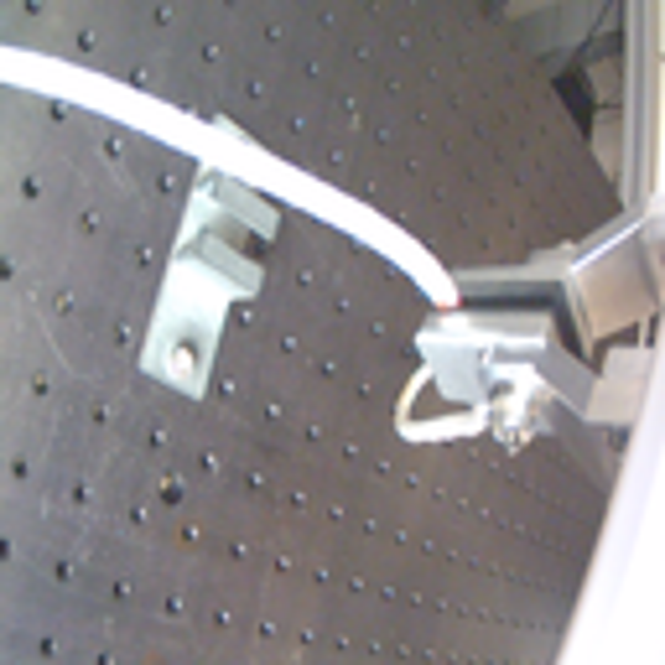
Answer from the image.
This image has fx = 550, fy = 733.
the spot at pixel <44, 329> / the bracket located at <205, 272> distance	7 cm.
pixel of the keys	No keys in this image.
